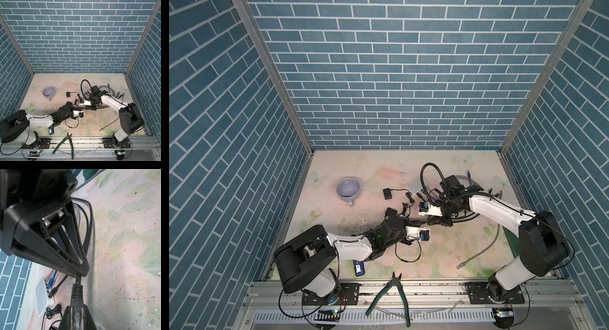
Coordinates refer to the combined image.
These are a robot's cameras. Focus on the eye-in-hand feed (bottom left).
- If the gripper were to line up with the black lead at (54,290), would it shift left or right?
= left
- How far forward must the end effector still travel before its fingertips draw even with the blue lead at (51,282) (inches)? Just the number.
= 6.5
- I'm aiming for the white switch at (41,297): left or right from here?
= left
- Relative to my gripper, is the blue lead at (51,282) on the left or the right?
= left
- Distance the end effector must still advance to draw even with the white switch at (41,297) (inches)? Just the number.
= 5.9
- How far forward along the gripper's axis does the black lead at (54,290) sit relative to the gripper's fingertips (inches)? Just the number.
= 5.4
